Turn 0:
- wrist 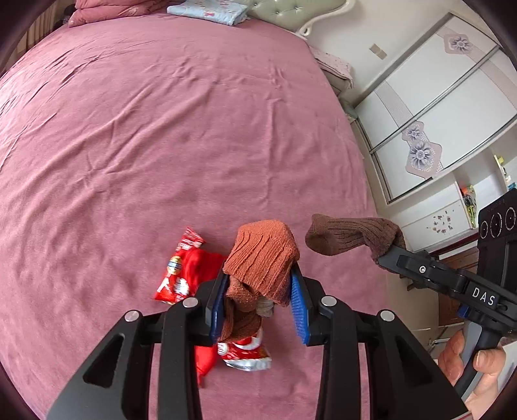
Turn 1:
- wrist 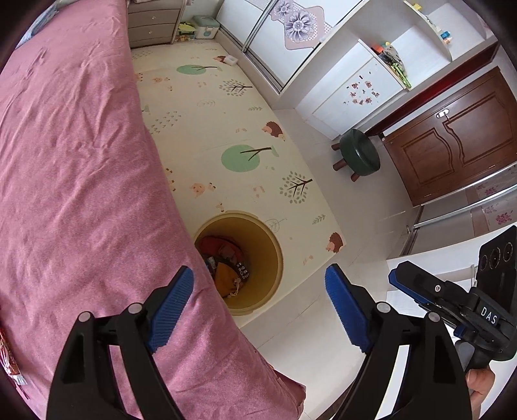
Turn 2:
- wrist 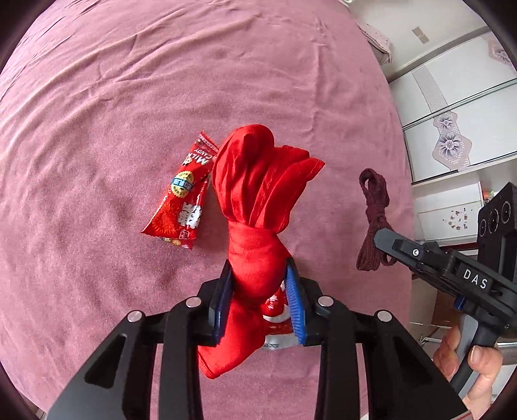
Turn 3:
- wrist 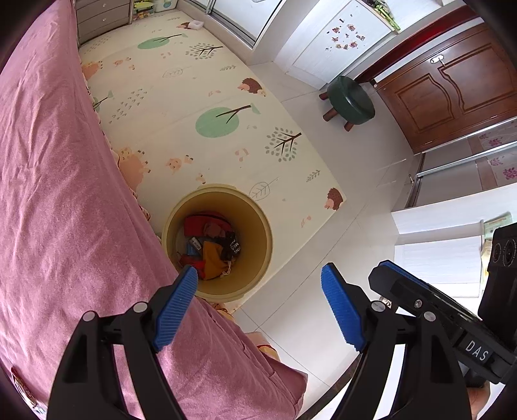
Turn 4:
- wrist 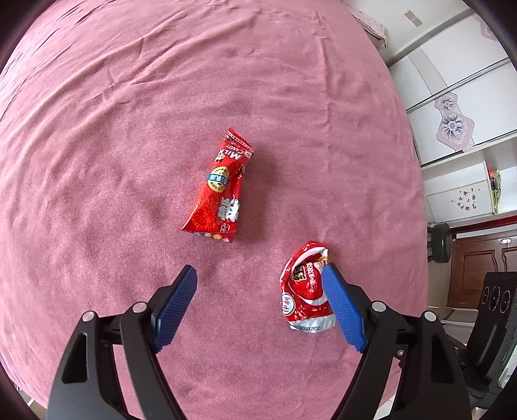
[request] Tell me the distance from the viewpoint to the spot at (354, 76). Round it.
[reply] 33 cm
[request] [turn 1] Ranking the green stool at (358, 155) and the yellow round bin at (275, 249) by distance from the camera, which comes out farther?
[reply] the green stool
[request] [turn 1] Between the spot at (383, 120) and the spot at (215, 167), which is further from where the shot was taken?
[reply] the spot at (383, 120)
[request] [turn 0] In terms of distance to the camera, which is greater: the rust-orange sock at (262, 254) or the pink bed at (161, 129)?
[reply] the pink bed
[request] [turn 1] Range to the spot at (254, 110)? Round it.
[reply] 110 cm
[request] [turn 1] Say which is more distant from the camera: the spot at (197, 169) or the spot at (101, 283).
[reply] the spot at (197, 169)
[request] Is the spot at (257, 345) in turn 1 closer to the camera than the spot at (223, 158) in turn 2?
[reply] no
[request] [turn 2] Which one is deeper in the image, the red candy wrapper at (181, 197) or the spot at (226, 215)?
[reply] the red candy wrapper at (181, 197)
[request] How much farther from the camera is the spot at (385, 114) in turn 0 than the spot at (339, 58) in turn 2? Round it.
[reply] 102 cm
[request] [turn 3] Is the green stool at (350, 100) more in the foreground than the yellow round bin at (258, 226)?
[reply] no
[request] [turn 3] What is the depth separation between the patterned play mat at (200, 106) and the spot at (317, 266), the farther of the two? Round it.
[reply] 13 cm
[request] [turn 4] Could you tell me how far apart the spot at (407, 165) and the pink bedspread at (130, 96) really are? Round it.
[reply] 52 cm
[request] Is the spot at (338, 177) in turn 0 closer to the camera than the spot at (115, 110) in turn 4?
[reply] no
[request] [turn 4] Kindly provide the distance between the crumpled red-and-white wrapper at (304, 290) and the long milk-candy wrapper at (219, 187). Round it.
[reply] 12 cm
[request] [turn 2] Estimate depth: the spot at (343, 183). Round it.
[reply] 27 cm
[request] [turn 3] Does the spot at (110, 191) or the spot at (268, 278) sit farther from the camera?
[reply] the spot at (268, 278)
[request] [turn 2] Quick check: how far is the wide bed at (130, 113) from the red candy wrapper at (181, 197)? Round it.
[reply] 13 cm
